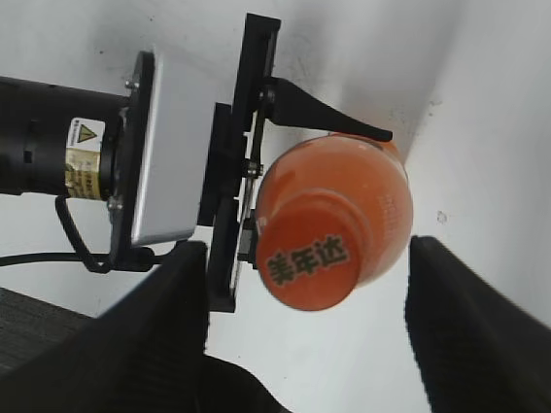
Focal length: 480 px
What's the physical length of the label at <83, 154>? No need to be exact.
4 cm
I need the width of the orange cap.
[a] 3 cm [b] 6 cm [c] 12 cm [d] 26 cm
a
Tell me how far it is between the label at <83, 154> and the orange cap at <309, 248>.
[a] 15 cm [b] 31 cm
a
